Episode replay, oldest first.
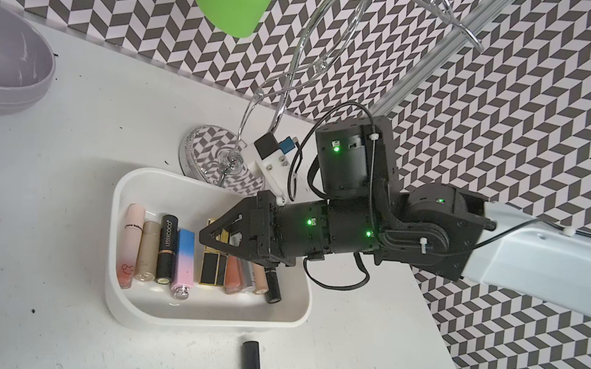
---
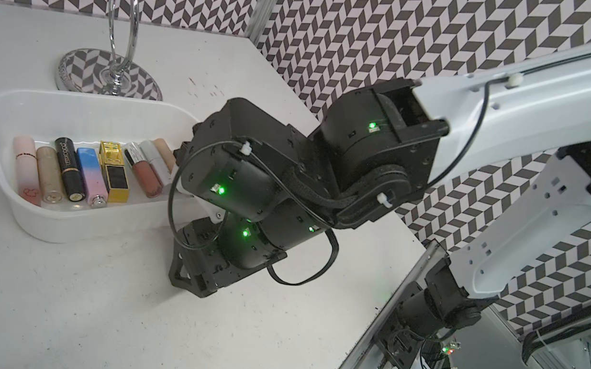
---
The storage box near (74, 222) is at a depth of 30 cm.
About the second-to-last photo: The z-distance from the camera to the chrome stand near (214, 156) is 52 cm.
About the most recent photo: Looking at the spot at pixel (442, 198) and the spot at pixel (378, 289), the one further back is the spot at pixel (442, 198).
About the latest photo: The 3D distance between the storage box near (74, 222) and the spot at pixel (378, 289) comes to 48 cm.
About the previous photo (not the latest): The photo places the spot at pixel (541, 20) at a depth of 73 cm.
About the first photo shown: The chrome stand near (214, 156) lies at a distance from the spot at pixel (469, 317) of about 65 cm.
